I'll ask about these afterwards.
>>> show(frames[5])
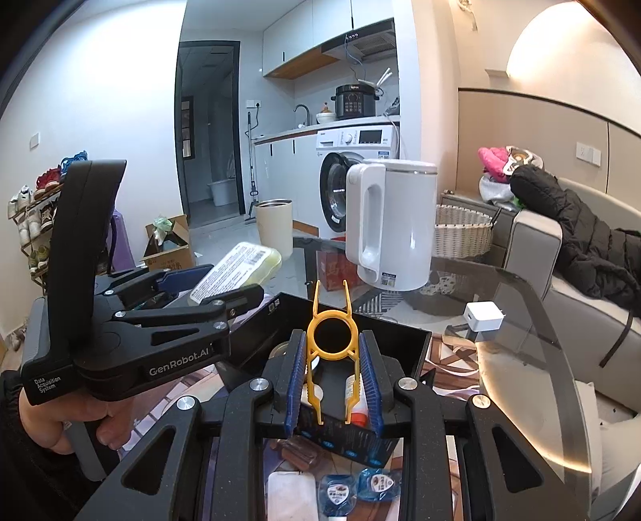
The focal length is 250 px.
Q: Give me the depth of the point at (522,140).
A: It's 93.1cm away.
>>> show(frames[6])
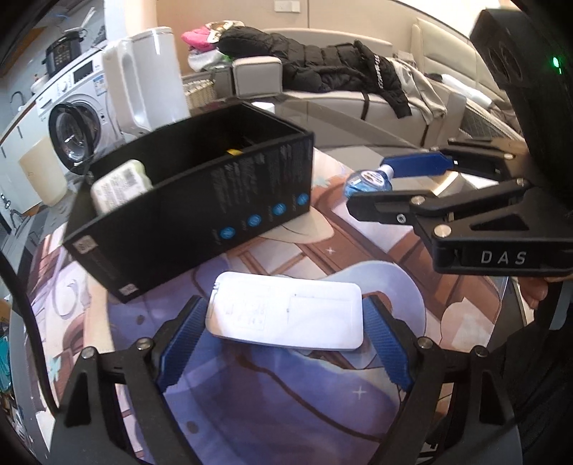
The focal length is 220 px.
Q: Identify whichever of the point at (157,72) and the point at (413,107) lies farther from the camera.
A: I'd go with the point at (413,107).
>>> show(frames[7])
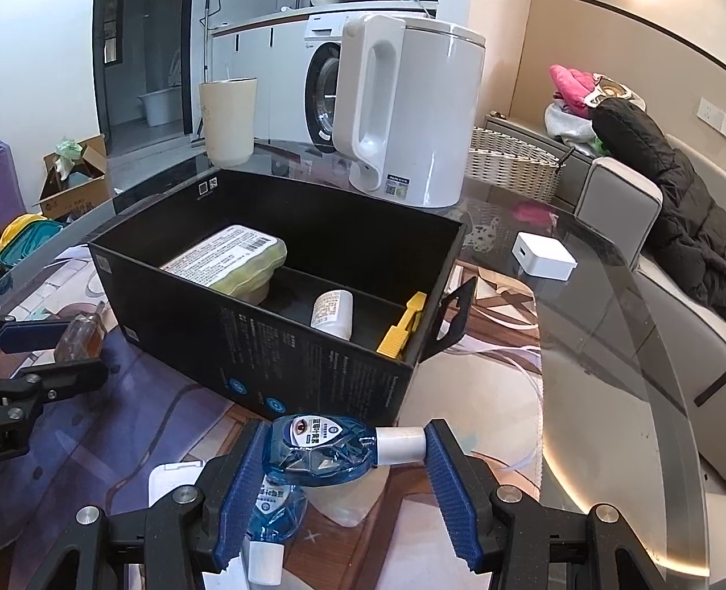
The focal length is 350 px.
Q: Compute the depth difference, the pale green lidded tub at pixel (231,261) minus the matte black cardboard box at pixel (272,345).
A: That's about 7.6cm.
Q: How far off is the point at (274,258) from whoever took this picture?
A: Roughly 21.6cm from the viewpoint.
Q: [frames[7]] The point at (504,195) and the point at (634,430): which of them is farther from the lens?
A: Farther: the point at (504,195)
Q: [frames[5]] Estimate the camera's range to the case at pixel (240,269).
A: 18.8cm from the camera.
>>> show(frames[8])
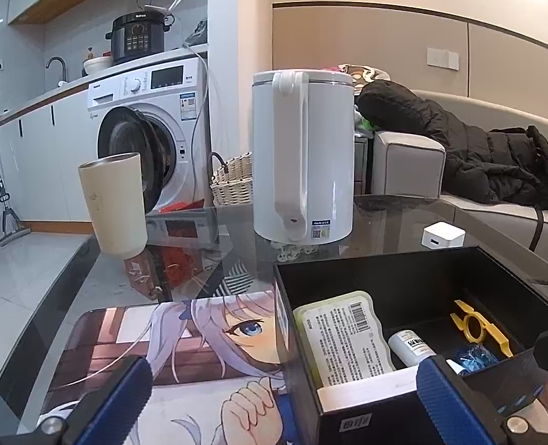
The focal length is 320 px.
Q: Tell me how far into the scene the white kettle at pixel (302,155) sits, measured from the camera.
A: About 31.9cm.
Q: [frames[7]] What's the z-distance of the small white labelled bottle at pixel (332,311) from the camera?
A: Maybe 19.4cm.
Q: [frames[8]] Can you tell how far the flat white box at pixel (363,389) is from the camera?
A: I'd estimate 14.4cm.
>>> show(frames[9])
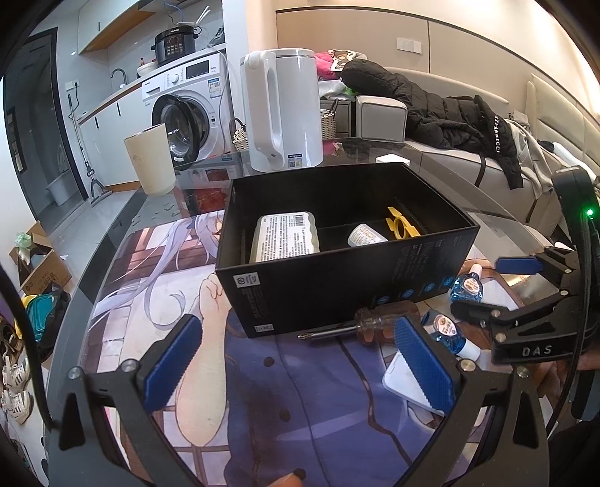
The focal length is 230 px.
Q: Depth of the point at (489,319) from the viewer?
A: That's 11.3cm.
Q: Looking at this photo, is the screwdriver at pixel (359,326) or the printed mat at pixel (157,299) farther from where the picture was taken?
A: It's the printed mat.
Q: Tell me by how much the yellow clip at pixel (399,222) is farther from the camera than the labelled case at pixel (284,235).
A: 3.3cm.
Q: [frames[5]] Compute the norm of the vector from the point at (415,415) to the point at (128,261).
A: They're about 173.5cm apart.
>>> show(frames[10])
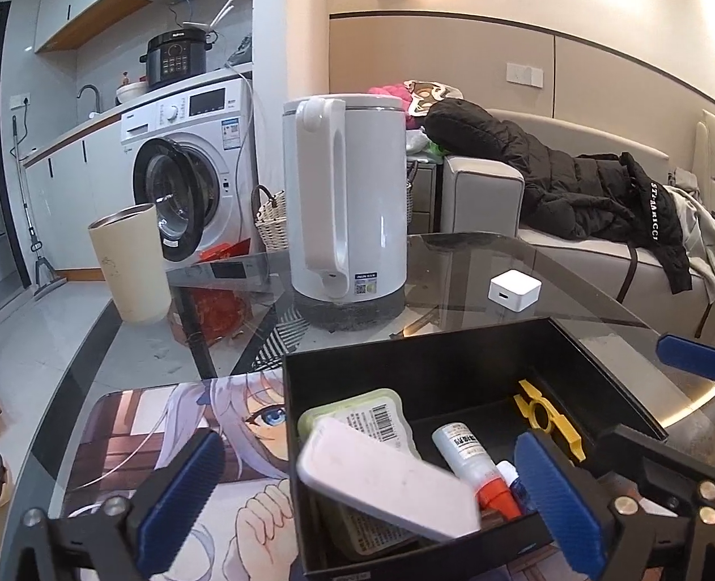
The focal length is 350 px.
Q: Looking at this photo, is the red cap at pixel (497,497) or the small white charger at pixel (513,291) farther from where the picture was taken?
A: The small white charger is the farther one.
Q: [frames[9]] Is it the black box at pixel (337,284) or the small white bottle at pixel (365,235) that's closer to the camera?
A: The closer one is the black box.
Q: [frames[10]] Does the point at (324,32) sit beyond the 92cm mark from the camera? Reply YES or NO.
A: YES
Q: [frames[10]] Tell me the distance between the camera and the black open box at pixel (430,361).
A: It's about 20.0cm away.
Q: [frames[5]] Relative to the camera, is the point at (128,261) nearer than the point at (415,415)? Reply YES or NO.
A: NO
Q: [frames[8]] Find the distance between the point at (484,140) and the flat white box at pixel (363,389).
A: Somewhere around 126.1cm.
